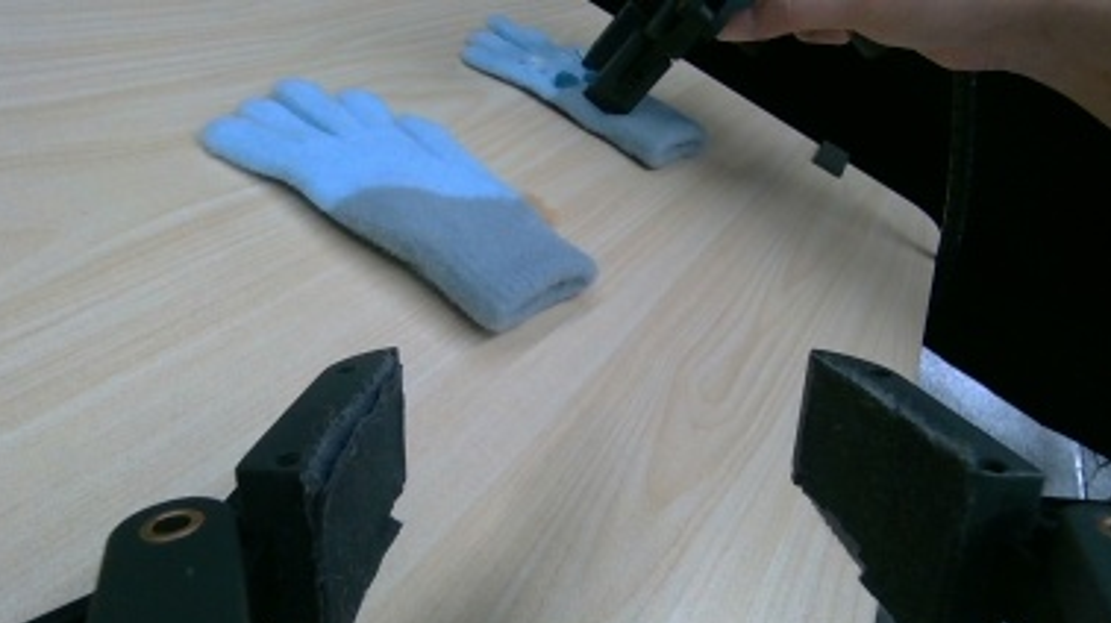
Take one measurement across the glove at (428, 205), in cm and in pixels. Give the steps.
Real size ≈ 13.1 cm
Opposite edges: (265, 100), (569, 295)
Size in the image = √((569 − 265)² + (295 − 100)²) = 361 px
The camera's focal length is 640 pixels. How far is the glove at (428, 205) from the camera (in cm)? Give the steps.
Distance from the camera = focal length × real size / size in the image = 640 × 13.1 / 361 = 23.2 cm
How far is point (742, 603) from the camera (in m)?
0.165
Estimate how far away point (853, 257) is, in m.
0.336
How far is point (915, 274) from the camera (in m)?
0.350
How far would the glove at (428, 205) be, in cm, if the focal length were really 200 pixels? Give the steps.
Distance from the camera = focal length × real size / size in the image = 200 × 13.1 / 361 = 7.3 cm
